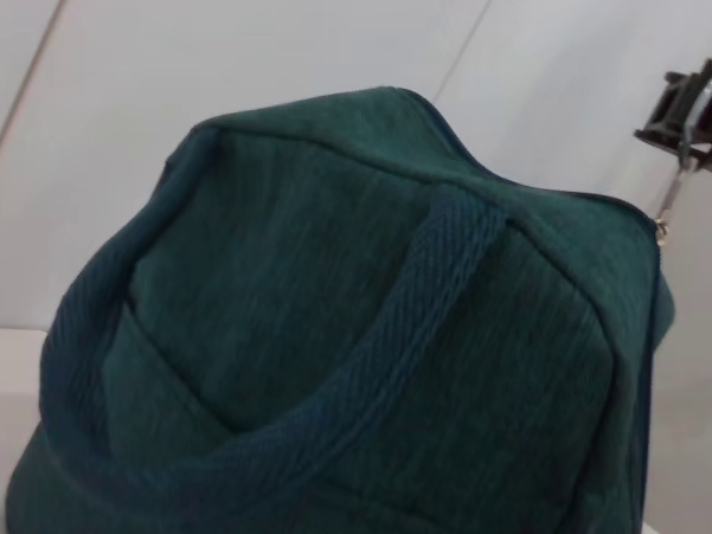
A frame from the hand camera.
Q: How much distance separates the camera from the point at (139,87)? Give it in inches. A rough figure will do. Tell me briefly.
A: Somewhere near 16 inches.
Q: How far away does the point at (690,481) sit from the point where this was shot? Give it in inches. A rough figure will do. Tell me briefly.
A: Depth: 63 inches.
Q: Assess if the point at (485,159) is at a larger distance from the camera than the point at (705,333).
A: No.
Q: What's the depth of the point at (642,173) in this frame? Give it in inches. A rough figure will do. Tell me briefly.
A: 55 inches.
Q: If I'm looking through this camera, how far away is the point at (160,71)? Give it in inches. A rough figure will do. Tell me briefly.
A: 16 inches.
